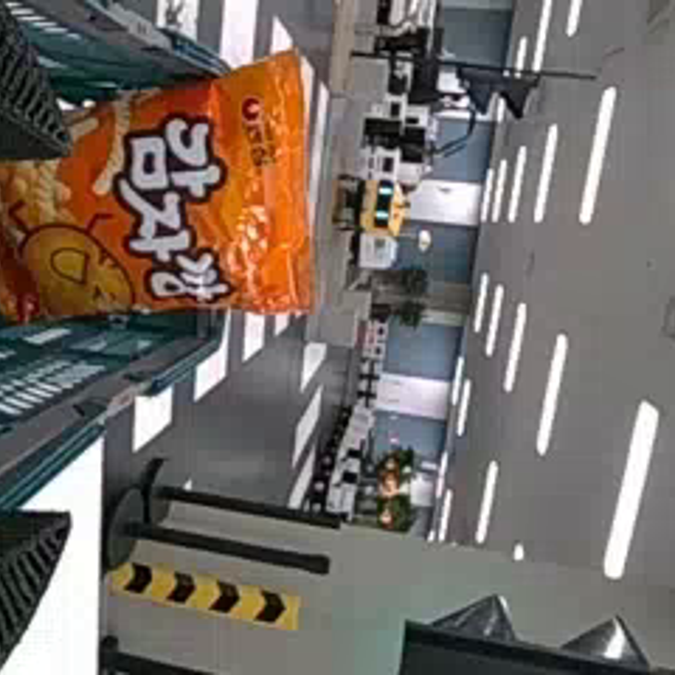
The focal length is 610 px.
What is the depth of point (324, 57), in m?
5.534
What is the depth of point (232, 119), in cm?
37.0
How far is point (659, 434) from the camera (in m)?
3.701
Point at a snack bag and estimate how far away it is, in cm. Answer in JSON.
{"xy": [150, 223], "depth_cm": 38.2}
